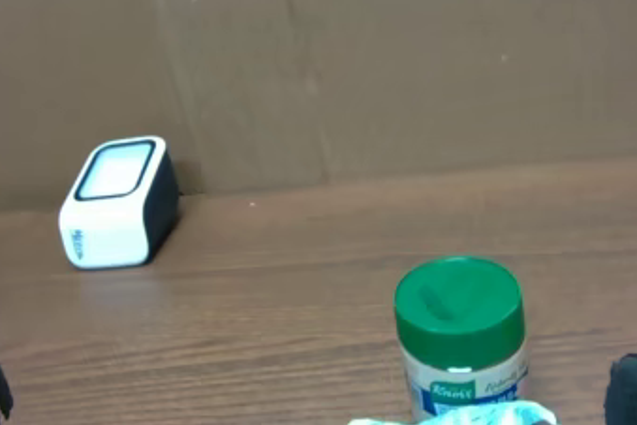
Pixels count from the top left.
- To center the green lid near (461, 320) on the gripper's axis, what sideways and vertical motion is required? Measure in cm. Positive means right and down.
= [6.9, 12.3]
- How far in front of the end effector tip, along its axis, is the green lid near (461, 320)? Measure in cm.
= 16.5
